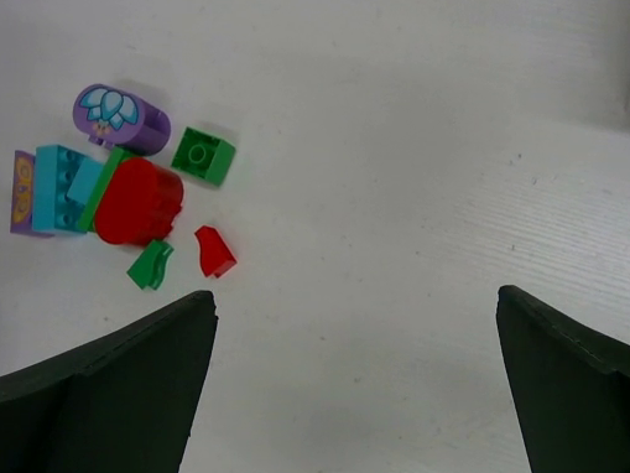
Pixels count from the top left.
Q: Would a hand coming straight in from the right edge of the frame pass the purple brick at (25, 160)'s horizontal position before reaching the green brick at (203, 156)'s?
A: no
Q: Which way should the green brick at (203, 156) slide to reach the farther side edge of the photo, right or left?
A: right
